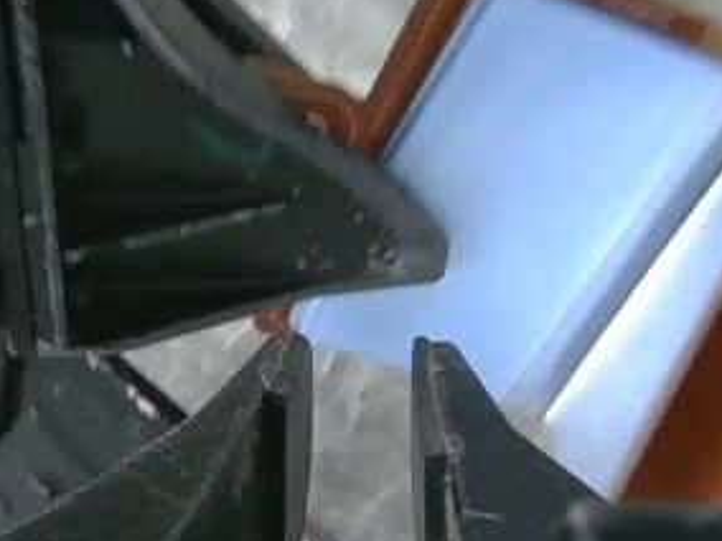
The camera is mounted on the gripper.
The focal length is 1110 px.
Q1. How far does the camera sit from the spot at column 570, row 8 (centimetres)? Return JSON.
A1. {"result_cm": 21.4}

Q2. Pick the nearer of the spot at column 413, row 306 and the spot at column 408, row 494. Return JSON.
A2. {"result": "spot at column 413, row 306"}

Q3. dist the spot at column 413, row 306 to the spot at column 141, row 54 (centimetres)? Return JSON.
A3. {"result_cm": 8.6}

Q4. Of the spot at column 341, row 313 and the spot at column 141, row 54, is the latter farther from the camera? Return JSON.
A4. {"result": false}

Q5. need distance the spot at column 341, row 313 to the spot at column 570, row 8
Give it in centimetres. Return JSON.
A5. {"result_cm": 8.0}

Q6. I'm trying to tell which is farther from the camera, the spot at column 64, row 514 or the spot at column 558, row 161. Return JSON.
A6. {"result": "spot at column 558, row 161"}

